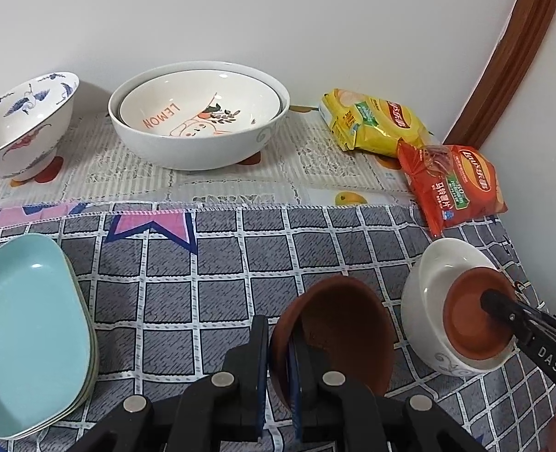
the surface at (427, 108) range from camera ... 475 mm
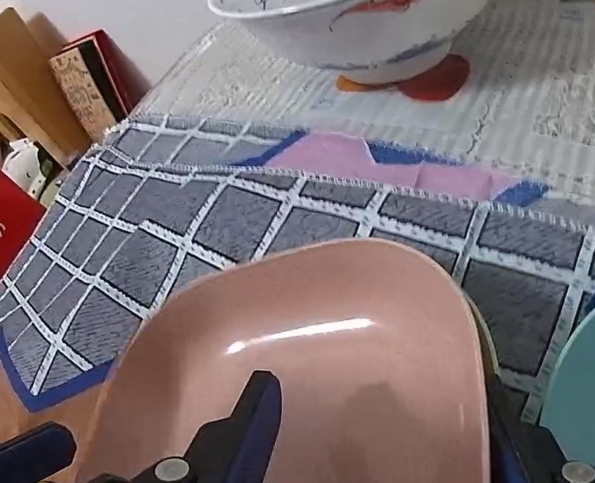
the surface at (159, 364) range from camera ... 171 mm
